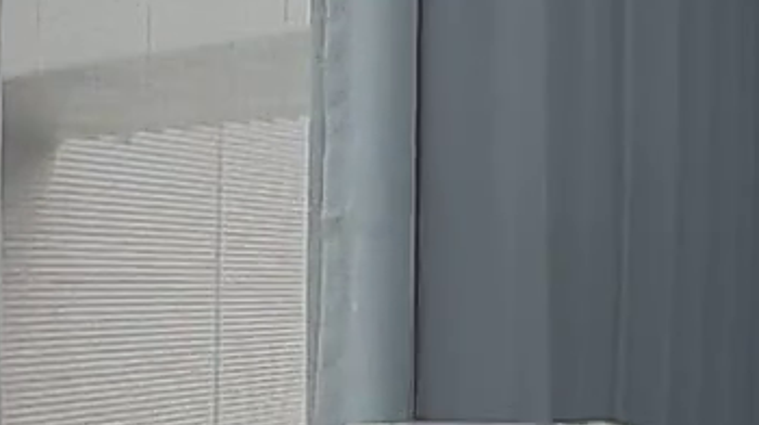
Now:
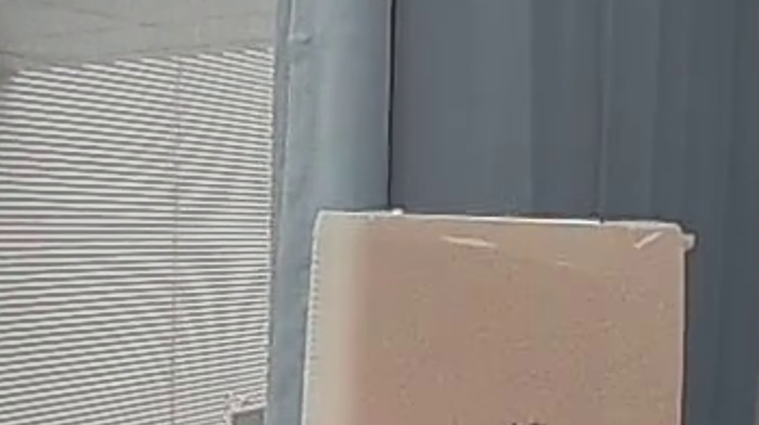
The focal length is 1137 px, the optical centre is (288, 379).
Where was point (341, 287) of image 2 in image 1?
out of view
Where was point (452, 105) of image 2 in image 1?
[472, 271]
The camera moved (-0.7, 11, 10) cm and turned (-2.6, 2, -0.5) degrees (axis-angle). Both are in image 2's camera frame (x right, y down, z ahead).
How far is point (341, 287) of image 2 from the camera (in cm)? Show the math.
Same point in image 1: out of view, so can't triangulate
Depth by eye: about 67.9 cm
